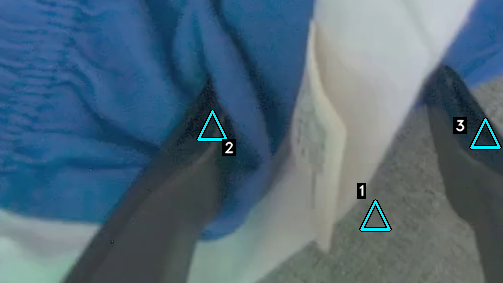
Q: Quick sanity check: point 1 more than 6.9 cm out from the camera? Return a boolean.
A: true
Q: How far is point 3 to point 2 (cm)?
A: 5.4 cm
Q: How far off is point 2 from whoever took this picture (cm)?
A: 9.4 cm
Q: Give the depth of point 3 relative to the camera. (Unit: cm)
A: 8.9 cm
